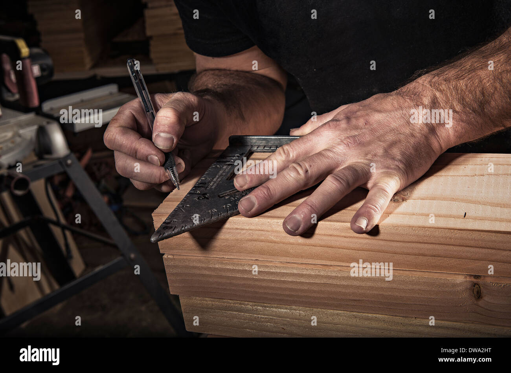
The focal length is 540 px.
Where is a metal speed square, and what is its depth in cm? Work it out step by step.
Position in the image: (217, 187)
Edge pixels: (151, 241), (296, 136)
Apparent span = √((296 − 151)² + (241 − 136)²) = 179 px
Physical span ≈ 15.5 cm
Depth = focal length × physical span / apparent span = 540 × 15.5 / 179 = 46.8 cm
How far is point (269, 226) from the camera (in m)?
0.43
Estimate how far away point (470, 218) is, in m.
0.41
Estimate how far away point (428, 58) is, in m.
0.70
